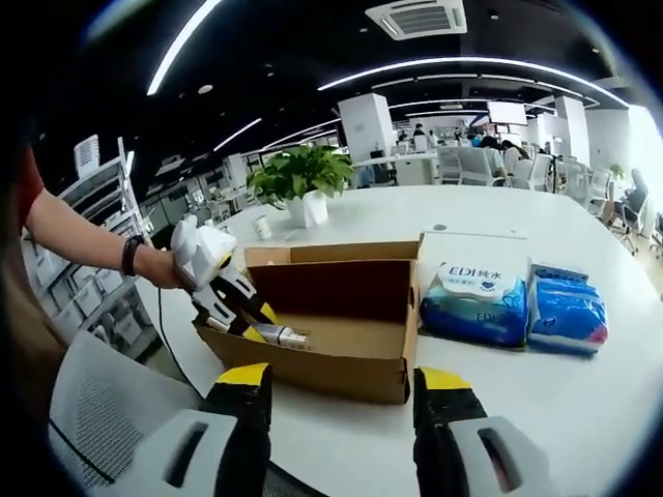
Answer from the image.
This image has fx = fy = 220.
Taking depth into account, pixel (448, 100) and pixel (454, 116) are 0.51 m apart.
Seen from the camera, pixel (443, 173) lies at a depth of 2.62 m.
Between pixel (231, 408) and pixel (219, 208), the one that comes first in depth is pixel (231, 408).
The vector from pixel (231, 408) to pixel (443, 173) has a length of 3.24 m.
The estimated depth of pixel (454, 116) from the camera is 4.48 m.
